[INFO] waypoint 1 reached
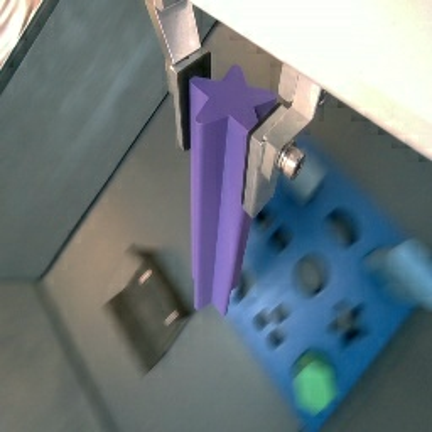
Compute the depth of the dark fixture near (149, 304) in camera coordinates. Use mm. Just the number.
477
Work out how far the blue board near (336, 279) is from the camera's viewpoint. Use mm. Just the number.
358
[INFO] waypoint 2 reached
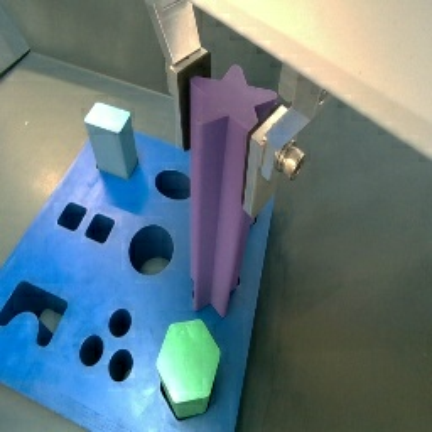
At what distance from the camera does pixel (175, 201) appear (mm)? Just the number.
286
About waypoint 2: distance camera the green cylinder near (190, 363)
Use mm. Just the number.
165
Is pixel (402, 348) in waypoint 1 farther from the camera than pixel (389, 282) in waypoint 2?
Yes
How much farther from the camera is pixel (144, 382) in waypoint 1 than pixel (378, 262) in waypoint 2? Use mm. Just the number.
264
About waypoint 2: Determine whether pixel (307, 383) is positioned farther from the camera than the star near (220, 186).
Yes
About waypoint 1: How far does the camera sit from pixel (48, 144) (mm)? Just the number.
490
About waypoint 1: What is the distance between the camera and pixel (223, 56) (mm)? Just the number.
503
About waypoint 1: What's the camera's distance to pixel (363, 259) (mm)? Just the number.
352
